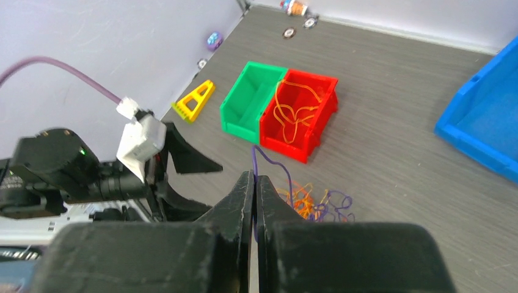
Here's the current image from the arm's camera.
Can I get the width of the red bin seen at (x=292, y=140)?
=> Somewhere near 12.8 cm.
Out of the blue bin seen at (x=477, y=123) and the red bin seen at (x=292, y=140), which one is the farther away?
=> the red bin
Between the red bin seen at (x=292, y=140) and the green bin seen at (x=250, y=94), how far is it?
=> Best guess: 18.1 cm.
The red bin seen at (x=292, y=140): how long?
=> Around 18.3 cm long.
